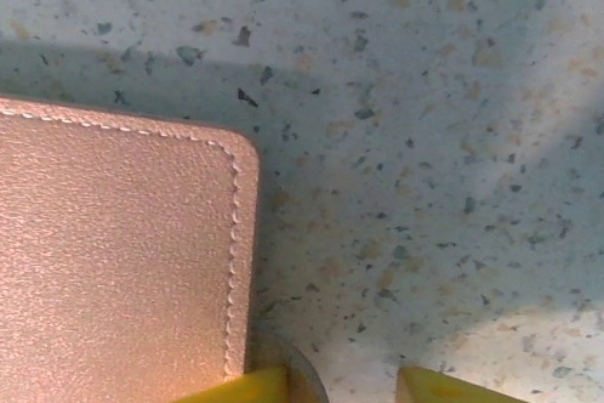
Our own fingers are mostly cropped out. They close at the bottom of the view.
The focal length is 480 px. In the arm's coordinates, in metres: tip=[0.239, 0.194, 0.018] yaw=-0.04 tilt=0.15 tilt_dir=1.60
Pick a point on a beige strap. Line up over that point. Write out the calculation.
Beige strap: pixel (269, 350)
Where the gripper would land: (342, 391)
Offset right in the picture: about -0.014 m
Offset up in the picture: about 0.007 m
Picture right, in the arm's axes = (cos(yaw), sin(yaw)) = (cos(-0.04), sin(-0.04)) = (0.999, -0.040)
Picture up, in the arm's axes = (-sin(yaw), cos(yaw)) = (0.040, 0.999)
Move = offset right * picture right + offset up * picture up = -0.014 * (0.999, -0.040) + 0.007 * (0.040, 0.999) = (-0.014, 0.008) m
Goal = tip + move = (0.239, 0.194) + (-0.014, 0.008) = (0.225, 0.202) m
Length of the move = sqrt((-0.014)^2 + 0.008^2) = 0.016 m
Lined up to begin with (within 0.02 m)? 0.016 < 0.02, so yes
